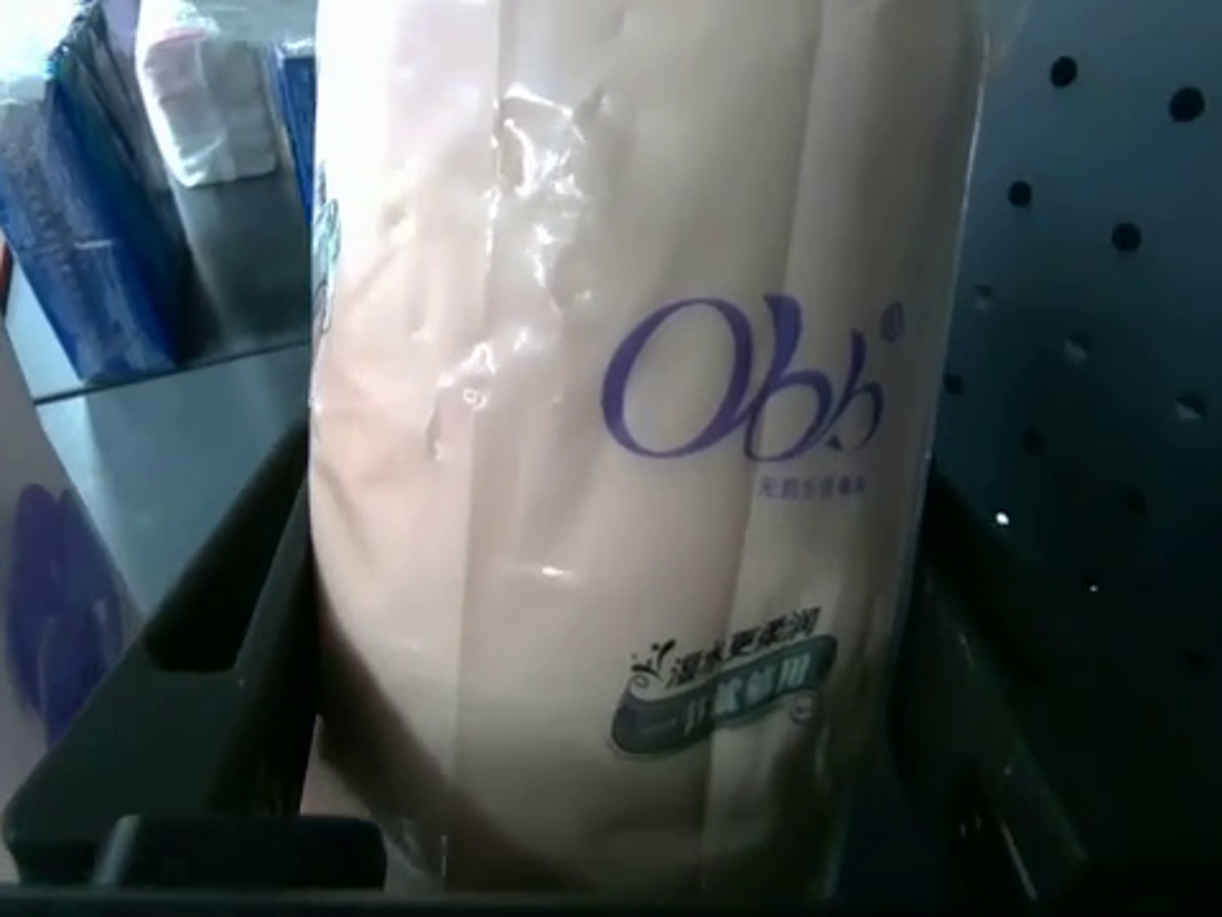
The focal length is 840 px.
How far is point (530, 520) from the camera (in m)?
0.075
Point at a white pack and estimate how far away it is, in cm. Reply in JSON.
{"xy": [642, 179], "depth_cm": 6.8}
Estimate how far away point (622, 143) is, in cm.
6.7
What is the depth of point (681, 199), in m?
0.068
